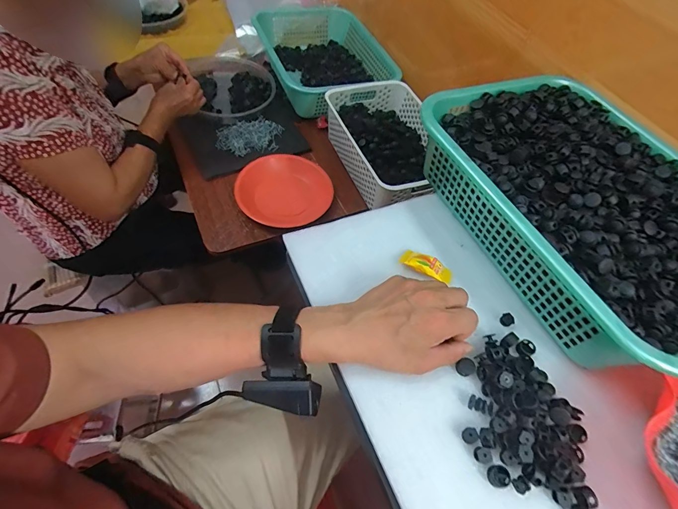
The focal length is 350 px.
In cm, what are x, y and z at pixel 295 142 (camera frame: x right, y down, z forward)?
(-10.5, -26.7, 84.0)

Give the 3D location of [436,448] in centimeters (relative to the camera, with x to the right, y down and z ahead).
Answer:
(8.7, 17.4, 31.7)

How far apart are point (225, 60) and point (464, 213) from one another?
0.856m

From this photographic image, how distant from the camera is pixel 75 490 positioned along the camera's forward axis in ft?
0.884

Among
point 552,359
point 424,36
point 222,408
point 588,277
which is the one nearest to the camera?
point 588,277

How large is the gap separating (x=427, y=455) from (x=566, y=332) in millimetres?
186

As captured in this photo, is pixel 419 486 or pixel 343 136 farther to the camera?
pixel 343 136

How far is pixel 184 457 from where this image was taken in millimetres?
421

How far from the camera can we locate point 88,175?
0.577 meters

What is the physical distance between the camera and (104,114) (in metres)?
0.734

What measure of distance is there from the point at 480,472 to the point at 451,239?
0.827 feet

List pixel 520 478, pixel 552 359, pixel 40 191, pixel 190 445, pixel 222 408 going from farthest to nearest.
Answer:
pixel 40 191
pixel 222 408
pixel 190 445
pixel 552 359
pixel 520 478

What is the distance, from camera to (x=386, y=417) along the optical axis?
0.323 m

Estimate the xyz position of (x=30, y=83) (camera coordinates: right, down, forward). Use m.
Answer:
(-0.449, -0.248, 0.514)

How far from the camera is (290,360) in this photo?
0.327m

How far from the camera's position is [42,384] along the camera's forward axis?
26.6 cm

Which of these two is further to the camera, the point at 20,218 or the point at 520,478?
the point at 20,218

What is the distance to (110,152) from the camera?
69.4 cm

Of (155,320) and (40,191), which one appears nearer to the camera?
(155,320)

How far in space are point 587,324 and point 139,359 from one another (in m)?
0.405

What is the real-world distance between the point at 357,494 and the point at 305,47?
1294 mm

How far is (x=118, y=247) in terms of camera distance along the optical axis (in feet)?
2.559

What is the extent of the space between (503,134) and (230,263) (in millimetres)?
715
